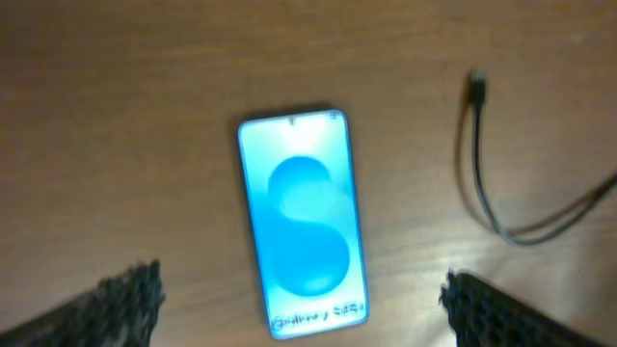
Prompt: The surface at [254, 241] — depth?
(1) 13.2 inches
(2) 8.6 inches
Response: (2) 8.6 inches

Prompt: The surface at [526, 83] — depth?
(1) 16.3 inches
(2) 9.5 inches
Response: (2) 9.5 inches

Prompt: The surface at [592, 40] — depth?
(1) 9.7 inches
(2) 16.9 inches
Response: (1) 9.7 inches

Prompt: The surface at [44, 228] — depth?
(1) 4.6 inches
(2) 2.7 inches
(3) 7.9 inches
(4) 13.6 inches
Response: (3) 7.9 inches

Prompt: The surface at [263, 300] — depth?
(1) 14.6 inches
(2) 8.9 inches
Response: (2) 8.9 inches

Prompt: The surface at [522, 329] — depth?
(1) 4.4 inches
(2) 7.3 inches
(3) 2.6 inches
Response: (3) 2.6 inches

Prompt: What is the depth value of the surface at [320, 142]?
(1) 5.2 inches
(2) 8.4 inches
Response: (2) 8.4 inches

